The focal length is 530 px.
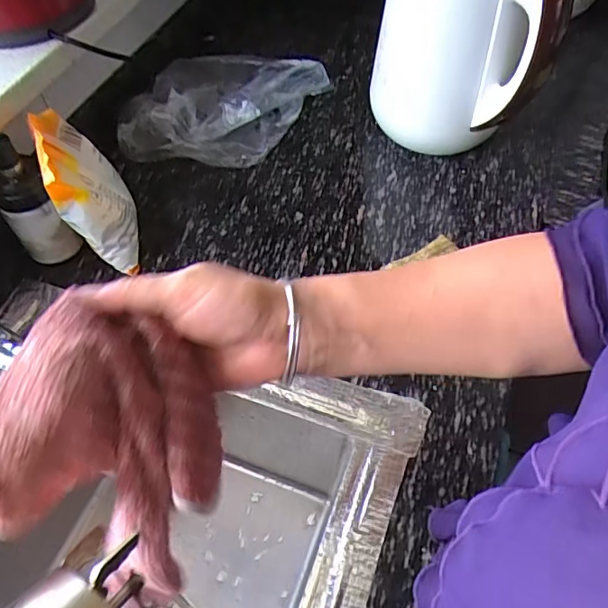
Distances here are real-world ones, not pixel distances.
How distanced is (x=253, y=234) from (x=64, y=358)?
40.0 centimetres

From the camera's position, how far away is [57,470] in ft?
0.878

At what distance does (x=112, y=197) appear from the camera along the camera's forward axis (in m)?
0.556

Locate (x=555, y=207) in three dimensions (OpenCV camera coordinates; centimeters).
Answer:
(30.4, -11.7, 64.6)

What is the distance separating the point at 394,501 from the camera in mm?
464

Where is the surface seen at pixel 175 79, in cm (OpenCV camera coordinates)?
(-17.2, -29.9, 71.3)

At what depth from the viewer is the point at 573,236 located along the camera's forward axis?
1.020 ft

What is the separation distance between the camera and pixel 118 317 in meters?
0.280

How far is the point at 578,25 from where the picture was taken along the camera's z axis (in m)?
0.834

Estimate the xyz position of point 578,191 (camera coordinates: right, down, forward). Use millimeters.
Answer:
(340, -139, 661)

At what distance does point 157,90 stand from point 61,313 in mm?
534

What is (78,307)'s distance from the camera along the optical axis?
0.892ft

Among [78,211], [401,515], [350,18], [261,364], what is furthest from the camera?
[350,18]

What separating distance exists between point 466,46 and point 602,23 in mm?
384

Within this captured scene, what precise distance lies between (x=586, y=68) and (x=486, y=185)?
0.354m

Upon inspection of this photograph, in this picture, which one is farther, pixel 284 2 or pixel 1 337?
pixel 284 2

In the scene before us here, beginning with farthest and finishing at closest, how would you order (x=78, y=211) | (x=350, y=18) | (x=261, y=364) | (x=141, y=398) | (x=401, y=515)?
(x=350, y=18), (x=78, y=211), (x=401, y=515), (x=261, y=364), (x=141, y=398)

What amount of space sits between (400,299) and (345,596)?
26.5 cm

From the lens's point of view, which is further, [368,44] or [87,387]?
[368,44]

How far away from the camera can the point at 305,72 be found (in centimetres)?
67.7

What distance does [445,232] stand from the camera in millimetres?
636

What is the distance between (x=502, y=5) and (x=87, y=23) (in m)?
0.489
